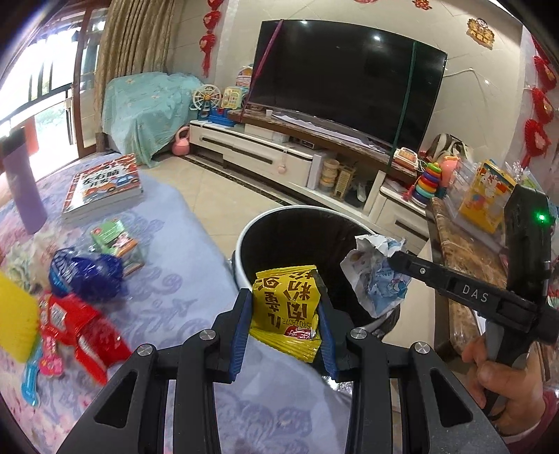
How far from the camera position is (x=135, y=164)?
33.6 cm

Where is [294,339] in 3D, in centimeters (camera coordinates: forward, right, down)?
(10.2, 0.6, 5.1)

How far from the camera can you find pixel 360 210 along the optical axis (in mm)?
1144

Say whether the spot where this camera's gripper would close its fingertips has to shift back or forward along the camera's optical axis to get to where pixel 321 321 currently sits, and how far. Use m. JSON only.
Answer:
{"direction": "back", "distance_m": 0.038}

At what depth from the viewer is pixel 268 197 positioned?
1.274 m

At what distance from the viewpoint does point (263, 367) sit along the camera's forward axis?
0.516ft

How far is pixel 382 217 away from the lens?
1.034 m

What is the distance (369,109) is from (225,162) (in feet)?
3.385

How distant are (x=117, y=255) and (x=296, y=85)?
4.363 feet

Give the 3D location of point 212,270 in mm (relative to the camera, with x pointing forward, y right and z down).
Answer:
(221, -75, 33)

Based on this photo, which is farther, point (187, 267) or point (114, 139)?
point (114, 139)

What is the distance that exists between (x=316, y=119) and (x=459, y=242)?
40.34 inches

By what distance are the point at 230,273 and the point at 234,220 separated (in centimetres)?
87.5

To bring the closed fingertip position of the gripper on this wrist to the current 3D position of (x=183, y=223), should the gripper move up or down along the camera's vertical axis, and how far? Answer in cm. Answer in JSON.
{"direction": "up", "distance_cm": 5.7}

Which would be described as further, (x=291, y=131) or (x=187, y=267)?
(x=291, y=131)

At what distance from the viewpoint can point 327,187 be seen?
1188 mm

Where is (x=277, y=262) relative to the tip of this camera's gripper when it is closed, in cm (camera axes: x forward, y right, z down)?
(19.4, -0.7, -0.1)

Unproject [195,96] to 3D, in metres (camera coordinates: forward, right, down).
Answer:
(1.319, -0.688, -1.133)

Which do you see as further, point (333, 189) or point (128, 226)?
point (333, 189)

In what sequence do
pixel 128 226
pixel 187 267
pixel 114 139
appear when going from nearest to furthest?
pixel 187 267
pixel 128 226
pixel 114 139

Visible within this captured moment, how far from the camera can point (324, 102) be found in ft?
3.433

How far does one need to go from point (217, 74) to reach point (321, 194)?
1.401 meters

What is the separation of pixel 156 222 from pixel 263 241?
15.5 centimetres

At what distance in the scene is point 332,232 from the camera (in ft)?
1.035

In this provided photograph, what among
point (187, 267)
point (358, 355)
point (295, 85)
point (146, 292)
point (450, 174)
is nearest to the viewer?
point (358, 355)

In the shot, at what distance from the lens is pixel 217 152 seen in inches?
57.24

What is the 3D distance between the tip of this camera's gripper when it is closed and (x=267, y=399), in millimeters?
94
